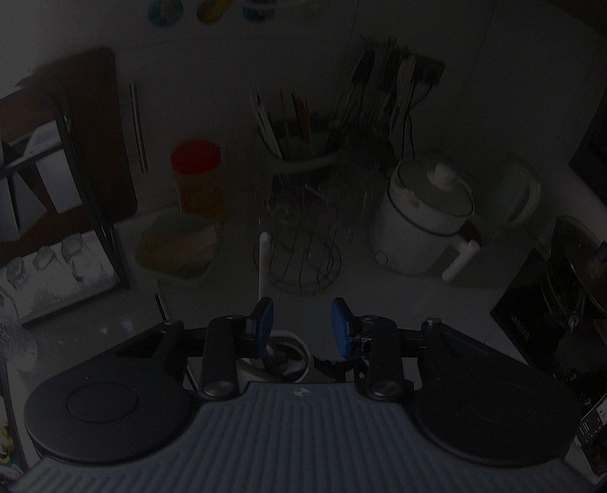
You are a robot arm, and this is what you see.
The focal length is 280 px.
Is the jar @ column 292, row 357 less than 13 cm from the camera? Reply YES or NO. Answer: NO.
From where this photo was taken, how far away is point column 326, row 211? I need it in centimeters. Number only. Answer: 52.6
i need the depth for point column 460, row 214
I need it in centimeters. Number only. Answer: 44.7
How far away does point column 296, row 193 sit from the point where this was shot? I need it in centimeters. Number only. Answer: 47.4
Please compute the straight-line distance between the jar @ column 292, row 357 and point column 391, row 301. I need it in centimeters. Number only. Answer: 30.1
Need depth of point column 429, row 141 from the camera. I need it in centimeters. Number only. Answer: 97.5
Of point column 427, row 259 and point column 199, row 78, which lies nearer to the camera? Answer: point column 199, row 78
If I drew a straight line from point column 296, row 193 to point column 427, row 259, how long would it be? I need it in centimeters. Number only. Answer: 29.3
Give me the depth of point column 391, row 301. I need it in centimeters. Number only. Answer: 52.5
